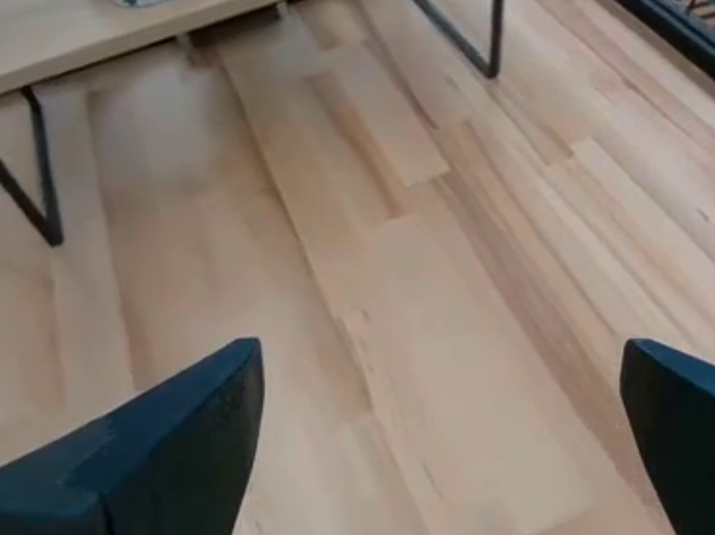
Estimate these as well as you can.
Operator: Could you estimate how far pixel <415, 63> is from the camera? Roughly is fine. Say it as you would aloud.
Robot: sixty centimetres
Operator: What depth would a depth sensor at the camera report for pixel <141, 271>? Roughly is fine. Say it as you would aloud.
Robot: forty-nine centimetres
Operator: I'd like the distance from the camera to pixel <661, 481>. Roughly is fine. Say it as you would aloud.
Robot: nine centimetres
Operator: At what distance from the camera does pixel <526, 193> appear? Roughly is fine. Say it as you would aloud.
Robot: forty-nine centimetres
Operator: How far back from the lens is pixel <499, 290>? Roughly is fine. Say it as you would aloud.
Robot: forty-four centimetres
